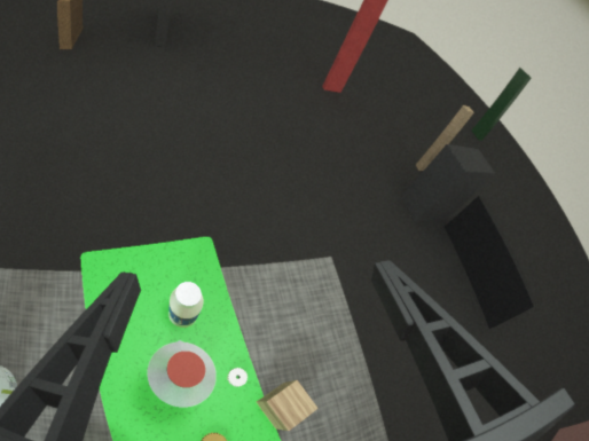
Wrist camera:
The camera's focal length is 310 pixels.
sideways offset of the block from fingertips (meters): 0.044 right
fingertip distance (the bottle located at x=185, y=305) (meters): 0.284
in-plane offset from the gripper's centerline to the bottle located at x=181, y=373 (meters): 0.054 left and 0.148 down
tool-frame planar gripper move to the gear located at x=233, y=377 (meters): 0.025 left and 0.319 down
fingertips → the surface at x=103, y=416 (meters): 0.390
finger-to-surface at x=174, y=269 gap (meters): 0.399
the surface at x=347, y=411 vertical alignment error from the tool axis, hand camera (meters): 0.403 down
